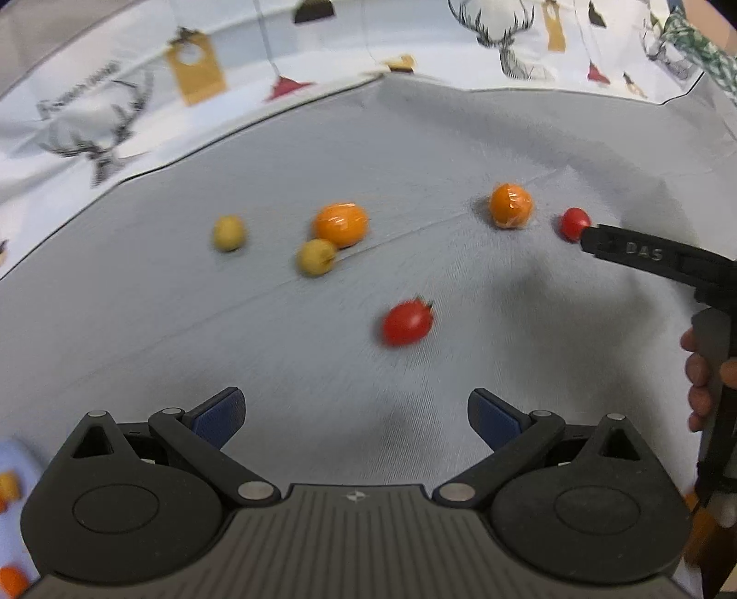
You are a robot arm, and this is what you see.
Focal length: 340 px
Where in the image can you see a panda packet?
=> I can't answer that: there isn't a panda packet in the photo.
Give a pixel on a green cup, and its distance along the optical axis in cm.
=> I can't answer that: there isn't a green cup in the photo.
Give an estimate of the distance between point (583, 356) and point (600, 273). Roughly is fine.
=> About 8 cm
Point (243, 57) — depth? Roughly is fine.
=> About 34 cm
